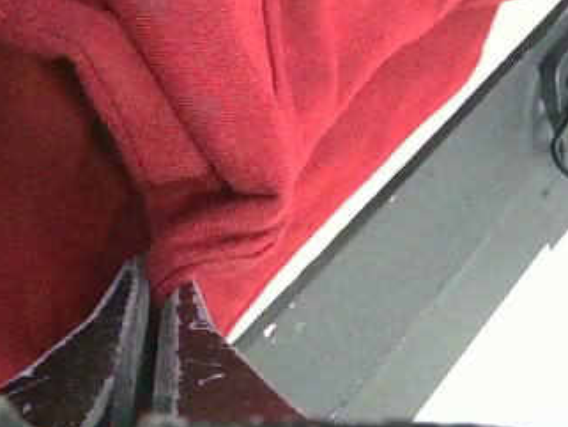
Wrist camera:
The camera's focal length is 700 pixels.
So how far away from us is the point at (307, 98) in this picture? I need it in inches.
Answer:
7.7 in
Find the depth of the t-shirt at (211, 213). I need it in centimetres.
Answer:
13.5 cm
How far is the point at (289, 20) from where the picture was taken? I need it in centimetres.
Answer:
18.8 cm
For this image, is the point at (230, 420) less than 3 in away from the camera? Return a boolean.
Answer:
true
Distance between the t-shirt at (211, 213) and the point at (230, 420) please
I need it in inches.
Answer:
4.1 in
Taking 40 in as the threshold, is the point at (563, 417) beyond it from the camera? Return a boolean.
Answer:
false
